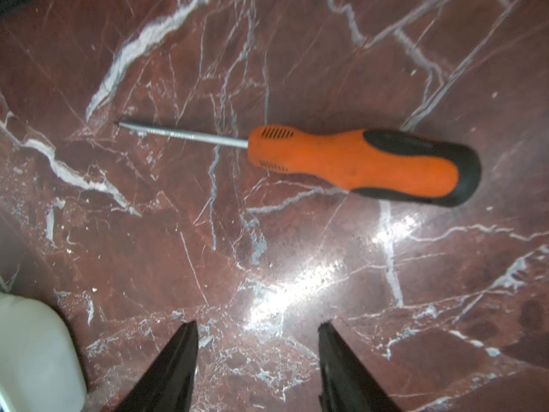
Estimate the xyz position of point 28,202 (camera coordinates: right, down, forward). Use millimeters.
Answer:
(-221, -3, 188)

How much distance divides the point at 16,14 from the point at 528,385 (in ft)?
1.284

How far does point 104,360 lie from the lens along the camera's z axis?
0.230m

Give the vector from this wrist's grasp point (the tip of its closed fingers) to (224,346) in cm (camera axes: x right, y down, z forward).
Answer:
(-3.4, 6.0, 9.5)

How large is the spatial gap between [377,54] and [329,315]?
0.480ft

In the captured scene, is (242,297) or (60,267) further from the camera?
(60,267)

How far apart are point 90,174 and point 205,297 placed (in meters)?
0.126

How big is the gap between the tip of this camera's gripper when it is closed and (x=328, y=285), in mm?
75

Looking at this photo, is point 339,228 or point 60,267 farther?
point 60,267

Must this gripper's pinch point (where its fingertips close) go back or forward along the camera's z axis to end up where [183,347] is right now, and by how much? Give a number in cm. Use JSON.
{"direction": "back", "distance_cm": 1.8}

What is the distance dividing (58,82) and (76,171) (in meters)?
0.059

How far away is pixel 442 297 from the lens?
145mm

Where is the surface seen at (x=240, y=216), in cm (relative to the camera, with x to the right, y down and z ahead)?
(-2.3, 0.7, 15.4)

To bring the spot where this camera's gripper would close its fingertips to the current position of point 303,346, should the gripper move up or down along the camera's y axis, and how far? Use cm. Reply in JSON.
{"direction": "down", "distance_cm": 4.8}

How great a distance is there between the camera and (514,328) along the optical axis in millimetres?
143

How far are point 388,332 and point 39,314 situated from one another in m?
0.305

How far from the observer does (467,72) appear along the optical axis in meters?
0.111

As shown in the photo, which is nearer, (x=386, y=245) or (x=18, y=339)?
(x=386, y=245)

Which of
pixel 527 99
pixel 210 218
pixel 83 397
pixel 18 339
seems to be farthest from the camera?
pixel 83 397

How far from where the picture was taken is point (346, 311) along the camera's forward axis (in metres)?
0.160

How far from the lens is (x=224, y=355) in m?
0.194

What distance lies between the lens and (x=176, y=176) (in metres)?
0.154

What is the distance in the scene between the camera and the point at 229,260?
0.543ft

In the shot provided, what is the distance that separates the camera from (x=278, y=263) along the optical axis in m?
0.159

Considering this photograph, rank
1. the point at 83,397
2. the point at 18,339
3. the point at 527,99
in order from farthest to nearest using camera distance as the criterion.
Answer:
the point at 83,397 > the point at 18,339 > the point at 527,99

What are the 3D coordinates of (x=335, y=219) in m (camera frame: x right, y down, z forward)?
(0.036, 0.008, 0.143)

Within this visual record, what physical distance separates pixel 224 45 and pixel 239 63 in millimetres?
12
